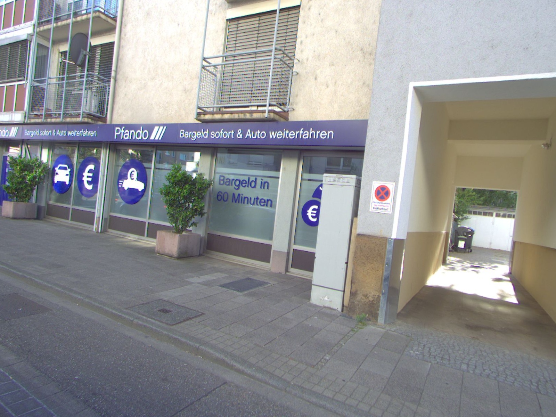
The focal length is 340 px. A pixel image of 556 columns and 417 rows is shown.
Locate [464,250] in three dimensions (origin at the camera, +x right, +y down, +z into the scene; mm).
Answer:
(10589, 2269, 18947)

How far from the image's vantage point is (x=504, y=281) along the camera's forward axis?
1013cm

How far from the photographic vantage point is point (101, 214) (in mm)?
9790

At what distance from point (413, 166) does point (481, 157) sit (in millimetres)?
10298

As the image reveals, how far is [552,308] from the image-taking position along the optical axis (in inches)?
237

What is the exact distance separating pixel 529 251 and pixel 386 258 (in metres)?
7.41

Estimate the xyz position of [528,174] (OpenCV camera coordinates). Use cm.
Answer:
(808, -105, 1079)

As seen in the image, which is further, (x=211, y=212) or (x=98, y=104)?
(x=98, y=104)

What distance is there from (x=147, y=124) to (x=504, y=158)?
40.3 feet

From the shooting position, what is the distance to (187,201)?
746 cm

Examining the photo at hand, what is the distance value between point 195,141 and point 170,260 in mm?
2525

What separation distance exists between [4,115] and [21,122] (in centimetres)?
121

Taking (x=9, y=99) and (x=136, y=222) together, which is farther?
(x=9, y=99)

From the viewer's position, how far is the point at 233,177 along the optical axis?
8.11 m

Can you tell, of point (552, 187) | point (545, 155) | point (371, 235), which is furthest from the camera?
point (545, 155)

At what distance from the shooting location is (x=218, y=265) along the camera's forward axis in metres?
7.14

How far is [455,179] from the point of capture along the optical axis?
43.0 feet

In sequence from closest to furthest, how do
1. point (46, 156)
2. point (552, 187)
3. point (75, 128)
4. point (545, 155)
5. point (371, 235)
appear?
point (371, 235) < point (552, 187) < point (545, 155) < point (75, 128) < point (46, 156)

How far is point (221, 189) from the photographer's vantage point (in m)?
8.27

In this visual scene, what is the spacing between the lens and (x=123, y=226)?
377 inches

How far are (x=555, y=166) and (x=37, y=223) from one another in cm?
1351

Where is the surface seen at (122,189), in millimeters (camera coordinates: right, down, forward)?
(-4268, -483, 9663)

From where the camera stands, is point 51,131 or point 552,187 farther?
point 51,131
